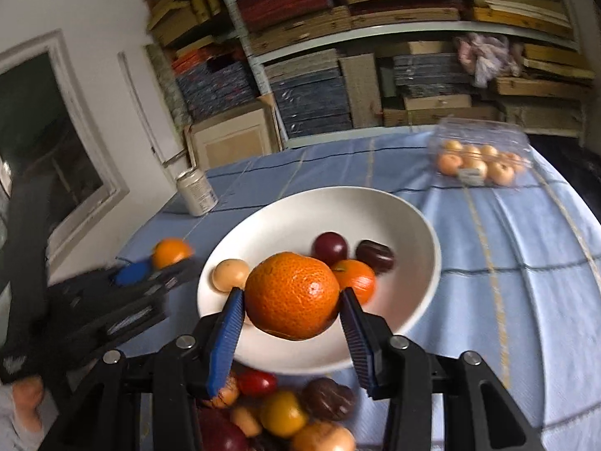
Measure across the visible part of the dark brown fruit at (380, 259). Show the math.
Actual size ≈ 4.1 cm
Opposite edges: (358, 242), (393, 269)
Size in pixels = √((393 - 358)² + (269 - 242)²) = 44 px
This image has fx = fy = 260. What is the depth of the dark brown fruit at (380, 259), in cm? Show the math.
Distance from the camera = focal length · actual size / size in pixels = 260 · 4.1 / 44 = 24.2 cm
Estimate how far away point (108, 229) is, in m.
1.10
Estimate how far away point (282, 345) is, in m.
0.21
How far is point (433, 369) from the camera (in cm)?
6.4
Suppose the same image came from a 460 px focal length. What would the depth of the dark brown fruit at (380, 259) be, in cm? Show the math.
Distance from the camera = focal length · actual size / size in pixels = 460 · 4.1 / 44 = 42.9 cm
